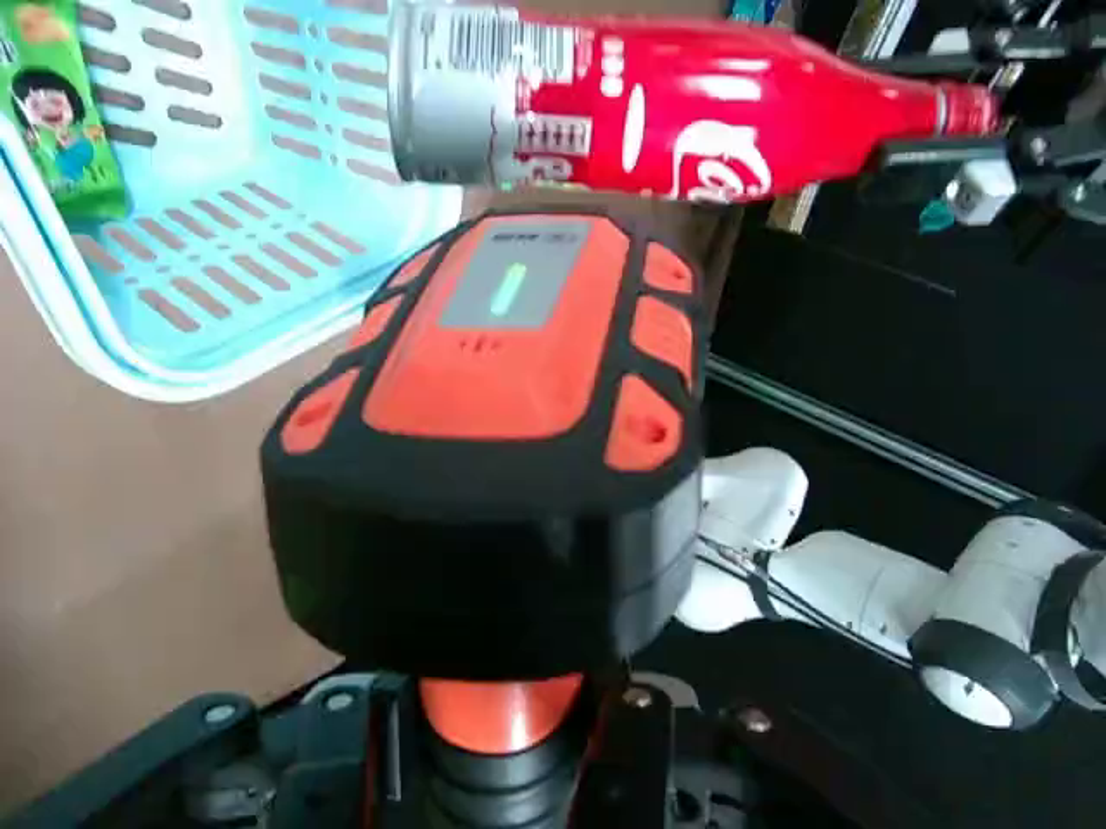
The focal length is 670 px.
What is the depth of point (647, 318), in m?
0.110
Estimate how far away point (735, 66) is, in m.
0.180
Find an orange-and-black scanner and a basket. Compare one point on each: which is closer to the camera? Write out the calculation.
Orange-and-black scanner: at (481, 482), depth ~ 8.0 cm
Basket: at (244, 107), depth ~ 45.9 cm
Compare the depths: 8.0 < 45.9
Closer to the camera: orange-and-black scanner
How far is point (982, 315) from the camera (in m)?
1.159
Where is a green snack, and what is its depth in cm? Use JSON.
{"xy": [47, 102], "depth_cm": 35.3}
